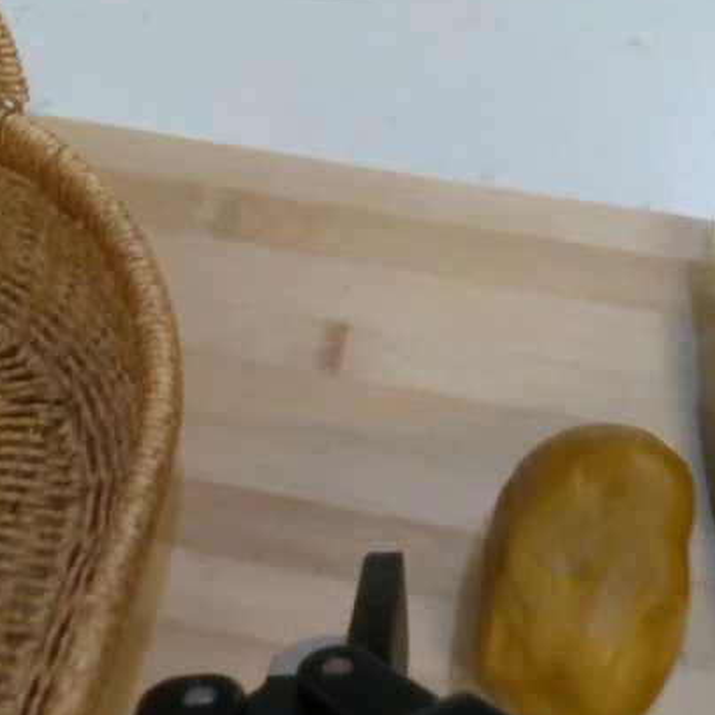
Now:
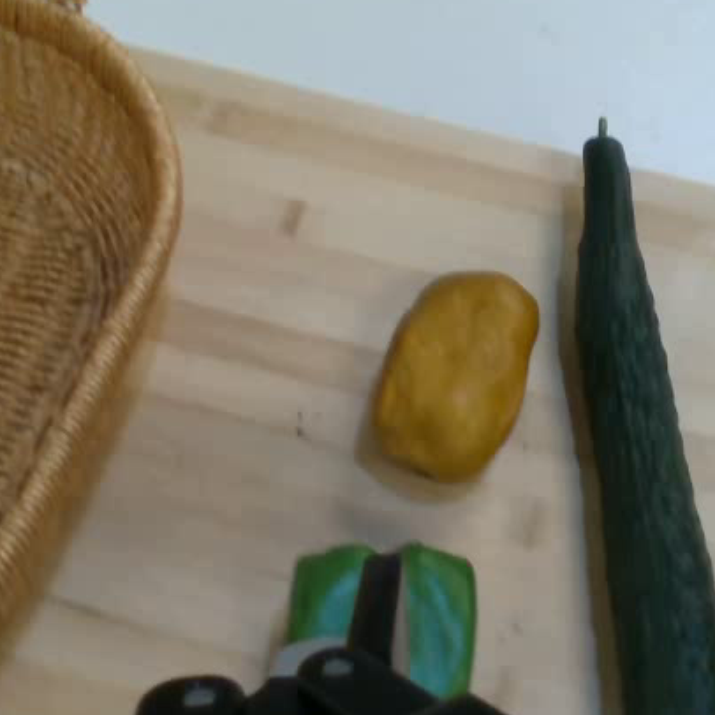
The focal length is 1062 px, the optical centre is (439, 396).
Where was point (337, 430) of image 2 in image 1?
[422, 657]
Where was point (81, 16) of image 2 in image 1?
[23, 116]
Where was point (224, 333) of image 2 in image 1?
[258, 524]
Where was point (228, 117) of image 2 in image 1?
[237, 211]
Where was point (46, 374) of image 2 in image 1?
[26, 615]
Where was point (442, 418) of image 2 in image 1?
[580, 673]
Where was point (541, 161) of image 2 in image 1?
[655, 232]
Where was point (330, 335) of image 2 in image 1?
[399, 513]
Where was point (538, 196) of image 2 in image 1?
[655, 282]
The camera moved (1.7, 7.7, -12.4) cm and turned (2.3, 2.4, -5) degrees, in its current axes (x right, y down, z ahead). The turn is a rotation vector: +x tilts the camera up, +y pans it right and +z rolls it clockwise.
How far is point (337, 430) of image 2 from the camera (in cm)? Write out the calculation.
Match in image 1: (422, 657)
Lens distortion: small
Without the rotation = (422, 657) rotated by (-2.3, -2.4, 5) degrees = (352, 699)
Shift in y = 699 - 430 = 269 px
Pixels from centre = 699 - 396 = 303 px
Depth = (focal length × move down - pixels from centre × move ahead) / shift = (1062 × 7.7 - 303 × (-12.4)) / 269 = (8177.4 - (-3757.2)) / 269 = 11934.6 / 269 = 44.4 cm
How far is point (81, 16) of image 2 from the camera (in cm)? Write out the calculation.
Match in image 1: (23, 116)
Lens distortion: small
Without the rotation = (23, 116) rotated by (-2.3, -2.4, 5) degrees = (0, 120)
Shift in y = 120 - 16 = 104 px
Pixels from centre = 120 - 396 = -276 px
Depth = (focal length × move down - pixels from centre × move ahead) / shift = (1062 × 7.7 - (-276) × (-12.4)) / 104 = (8177.4 - 3422.4) / 104 = 4755 / 104 = 45.7 cm
